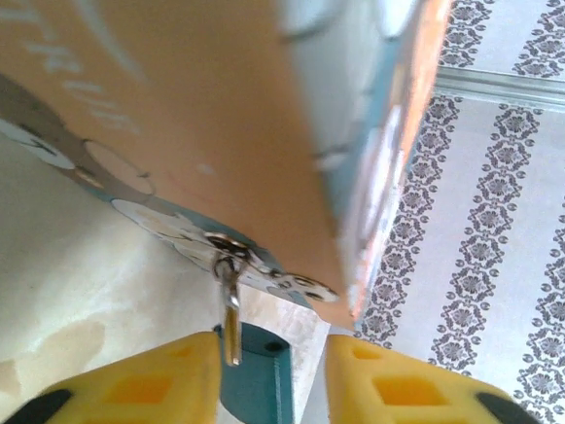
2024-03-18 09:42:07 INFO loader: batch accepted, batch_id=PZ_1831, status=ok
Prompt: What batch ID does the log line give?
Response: PZ_1831

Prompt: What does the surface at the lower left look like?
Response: Pale cream with brownish stains

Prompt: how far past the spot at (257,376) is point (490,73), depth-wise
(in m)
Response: 0.597 meters

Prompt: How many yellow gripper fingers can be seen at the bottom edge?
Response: Two

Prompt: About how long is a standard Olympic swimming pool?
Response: A standard Olympic swimming pool is 50 metres long.

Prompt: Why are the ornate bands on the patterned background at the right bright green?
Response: They aren't bright green; the ornate bands are dark grey or black on a pale background.

